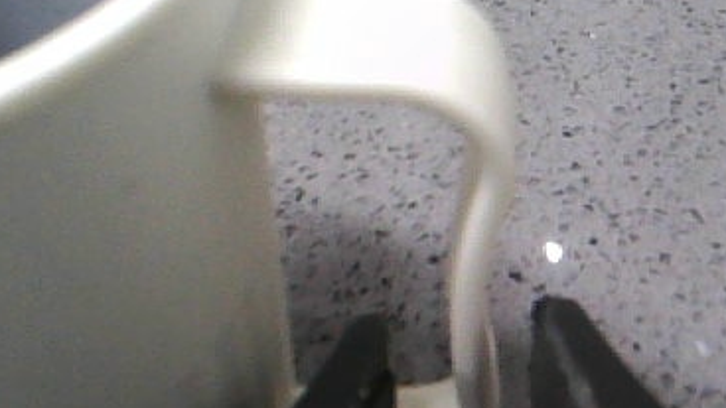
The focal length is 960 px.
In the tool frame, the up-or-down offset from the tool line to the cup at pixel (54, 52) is 5.3 cm up.
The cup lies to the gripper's left.
